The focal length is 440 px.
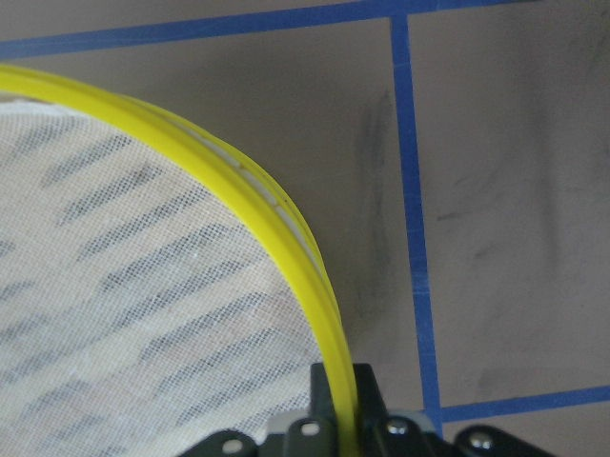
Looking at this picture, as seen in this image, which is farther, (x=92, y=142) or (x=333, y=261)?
(x=333, y=261)

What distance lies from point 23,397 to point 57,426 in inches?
0.64

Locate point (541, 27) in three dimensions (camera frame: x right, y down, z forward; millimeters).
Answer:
(128, -110, 243)

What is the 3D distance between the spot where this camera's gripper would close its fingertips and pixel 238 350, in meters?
0.040

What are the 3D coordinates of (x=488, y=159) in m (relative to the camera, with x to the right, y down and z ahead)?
(0.101, -0.038, 0.250)

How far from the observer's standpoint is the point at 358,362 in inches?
10.23

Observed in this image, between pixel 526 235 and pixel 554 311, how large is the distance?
50 millimetres

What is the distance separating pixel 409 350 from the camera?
0.260 metres

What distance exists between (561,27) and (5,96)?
0.876 feet

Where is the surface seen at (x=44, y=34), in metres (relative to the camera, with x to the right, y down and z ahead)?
(-0.143, -0.103, 0.235)

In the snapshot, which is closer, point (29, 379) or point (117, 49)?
point (29, 379)

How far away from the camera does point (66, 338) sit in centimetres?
16.0

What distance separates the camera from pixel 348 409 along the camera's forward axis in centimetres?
12.8

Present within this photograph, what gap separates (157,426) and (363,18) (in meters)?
0.220

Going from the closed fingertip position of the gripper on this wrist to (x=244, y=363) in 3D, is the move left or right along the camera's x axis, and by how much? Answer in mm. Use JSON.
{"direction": "left", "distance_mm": 35}

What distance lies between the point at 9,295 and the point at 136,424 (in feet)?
0.216

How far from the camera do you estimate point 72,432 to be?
163 millimetres

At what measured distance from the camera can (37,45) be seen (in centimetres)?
23.6

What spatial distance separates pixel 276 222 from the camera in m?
0.121

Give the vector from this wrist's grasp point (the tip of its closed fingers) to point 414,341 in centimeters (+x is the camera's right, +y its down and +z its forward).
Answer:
(5.0, 0.8, 10.0)

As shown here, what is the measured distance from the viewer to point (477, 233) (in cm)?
25.4

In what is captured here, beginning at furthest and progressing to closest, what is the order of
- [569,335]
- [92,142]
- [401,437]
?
1. [569,335]
2. [92,142]
3. [401,437]

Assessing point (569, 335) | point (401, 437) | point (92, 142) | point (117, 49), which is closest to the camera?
point (401, 437)

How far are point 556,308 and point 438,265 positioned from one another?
0.076 m

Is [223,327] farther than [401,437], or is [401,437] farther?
[223,327]

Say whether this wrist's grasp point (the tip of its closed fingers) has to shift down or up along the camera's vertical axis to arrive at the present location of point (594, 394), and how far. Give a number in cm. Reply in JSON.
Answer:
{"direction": "down", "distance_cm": 4.3}

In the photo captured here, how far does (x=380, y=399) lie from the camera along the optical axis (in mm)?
130
